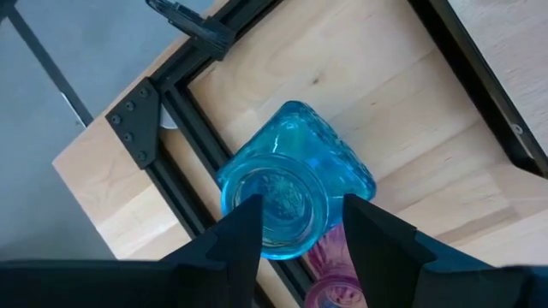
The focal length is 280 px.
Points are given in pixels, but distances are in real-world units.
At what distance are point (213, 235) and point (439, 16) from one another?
18.5 cm

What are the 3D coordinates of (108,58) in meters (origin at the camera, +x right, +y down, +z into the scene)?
(-0.740, -0.434, 1.209)

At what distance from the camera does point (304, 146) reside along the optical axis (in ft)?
0.462

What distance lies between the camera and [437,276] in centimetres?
5.3

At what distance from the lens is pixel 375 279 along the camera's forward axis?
3.07 inches

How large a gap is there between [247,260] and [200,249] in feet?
0.059

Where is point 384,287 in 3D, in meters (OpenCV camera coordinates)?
(0.029, 0.035, 0.073)

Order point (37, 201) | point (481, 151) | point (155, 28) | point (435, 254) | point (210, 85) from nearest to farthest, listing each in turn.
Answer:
1. point (435, 254)
2. point (481, 151)
3. point (210, 85)
4. point (155, 28)
5. point (37, 201)

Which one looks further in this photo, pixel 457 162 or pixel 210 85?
pixel 210 85

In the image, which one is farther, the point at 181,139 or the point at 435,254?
the point at 181,139

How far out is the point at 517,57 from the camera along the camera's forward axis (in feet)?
0.499

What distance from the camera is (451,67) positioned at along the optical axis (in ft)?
0.642

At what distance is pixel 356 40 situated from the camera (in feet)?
0.690

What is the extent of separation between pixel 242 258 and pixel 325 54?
189 mm

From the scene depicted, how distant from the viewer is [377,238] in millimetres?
77

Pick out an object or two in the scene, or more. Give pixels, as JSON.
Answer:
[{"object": "teal vase", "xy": [294, 185]}]

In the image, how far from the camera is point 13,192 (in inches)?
60.37

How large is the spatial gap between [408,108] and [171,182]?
8.25 inches
